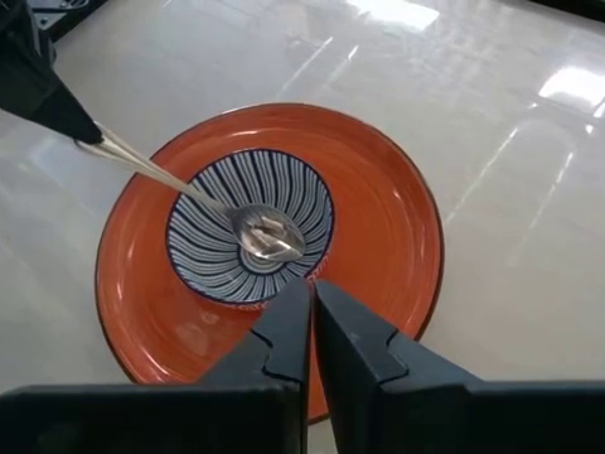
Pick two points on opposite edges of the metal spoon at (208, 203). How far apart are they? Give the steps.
True size ~ 16.4 cm
Edge pixels: (89, 143), (303, 251)
Size in pixels = sqrt((303 - 89)**2 + (251 - 143)**2) = 240 px
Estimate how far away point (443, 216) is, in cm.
33.3
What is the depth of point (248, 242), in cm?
32.9
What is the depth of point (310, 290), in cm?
9.6
